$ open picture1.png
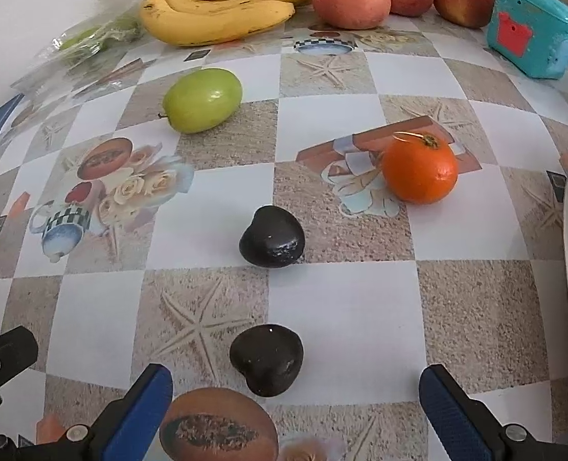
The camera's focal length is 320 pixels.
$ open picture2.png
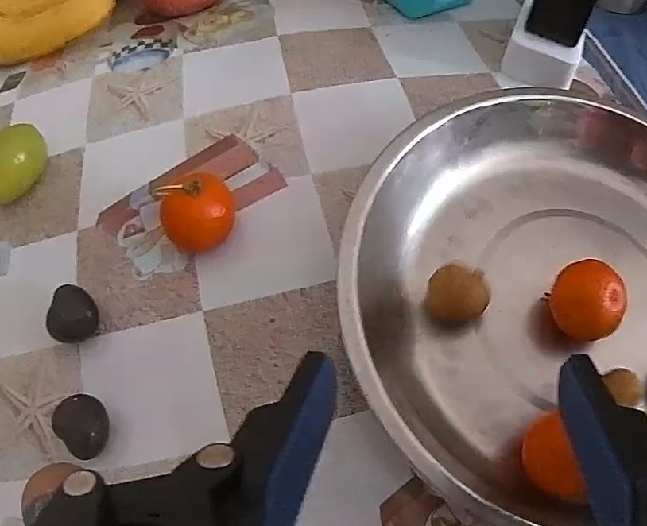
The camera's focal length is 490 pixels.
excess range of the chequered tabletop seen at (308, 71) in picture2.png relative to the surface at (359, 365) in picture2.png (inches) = 4.6
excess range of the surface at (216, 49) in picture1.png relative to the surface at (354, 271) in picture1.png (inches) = 4.9
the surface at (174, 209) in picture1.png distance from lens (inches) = 6.6
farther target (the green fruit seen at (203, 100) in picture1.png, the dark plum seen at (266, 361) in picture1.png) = green fruit
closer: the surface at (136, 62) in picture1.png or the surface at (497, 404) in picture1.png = surface at (497, 404) in picture1.png
